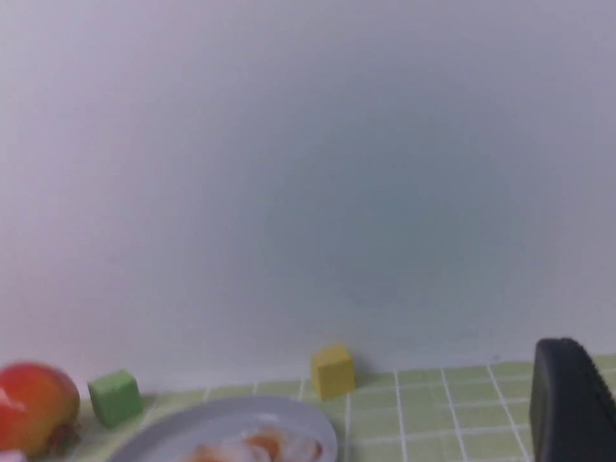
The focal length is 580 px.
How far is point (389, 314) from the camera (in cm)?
60.6
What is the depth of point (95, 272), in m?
0.58
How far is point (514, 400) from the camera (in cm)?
54.5
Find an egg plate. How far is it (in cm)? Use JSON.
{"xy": [222, 417], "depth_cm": 54.1}
